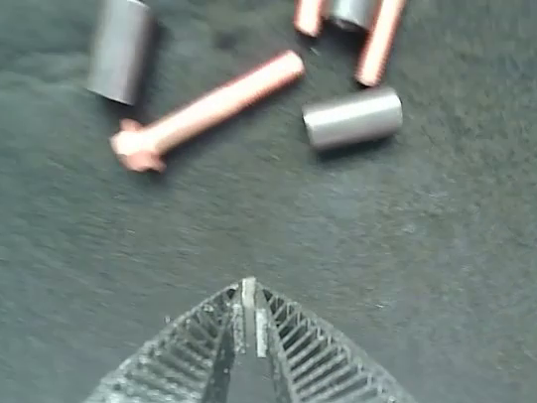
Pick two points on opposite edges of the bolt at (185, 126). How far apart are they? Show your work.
Actual span ≈ 7.8 cm
Edge pixels: (117, 156), (299, 78)
Apparent span = √((299 − 117)² + (156 − 78)²) = 198 px
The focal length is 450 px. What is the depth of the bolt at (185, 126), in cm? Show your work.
Distance from the camera = focal length × actual span ÷ apparent span = 450 × 7.8 ÷ 198 = 17.7 cm
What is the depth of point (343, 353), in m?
0.10
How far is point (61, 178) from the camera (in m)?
0.18
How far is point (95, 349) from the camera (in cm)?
20.0
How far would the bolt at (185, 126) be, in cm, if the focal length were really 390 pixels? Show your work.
Distance from the camera = focal length × actual span ÷ apparent span = 390 × 7.8 ÷ 198 = 15.4 cm
